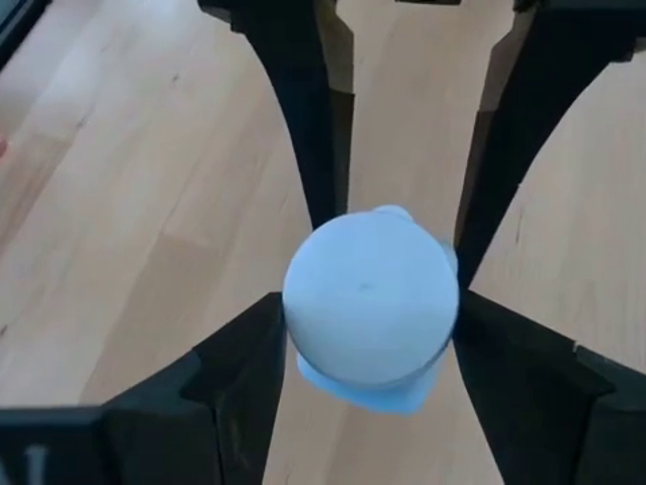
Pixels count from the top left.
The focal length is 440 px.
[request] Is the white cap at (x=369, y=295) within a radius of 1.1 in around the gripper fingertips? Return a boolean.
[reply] true
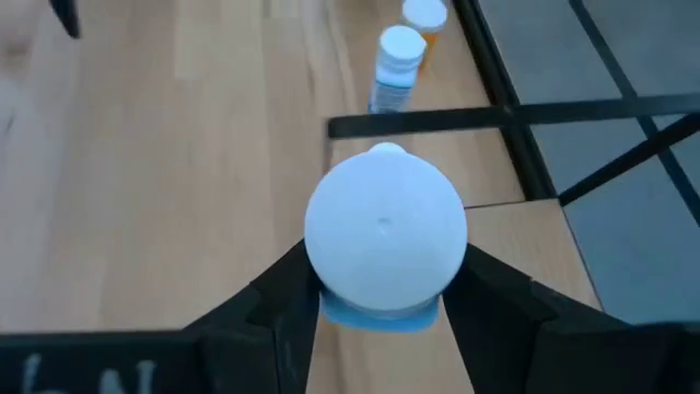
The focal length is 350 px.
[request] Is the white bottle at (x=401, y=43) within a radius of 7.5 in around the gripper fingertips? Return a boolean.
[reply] false
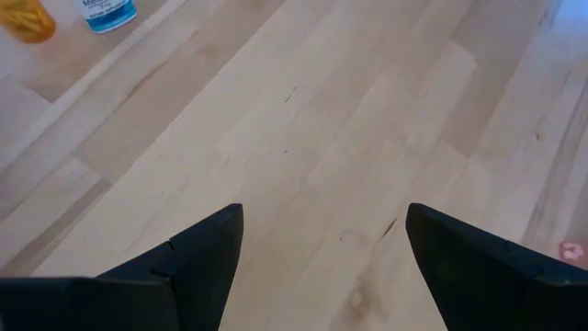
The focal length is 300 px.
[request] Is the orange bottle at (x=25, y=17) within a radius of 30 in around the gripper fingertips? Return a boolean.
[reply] true
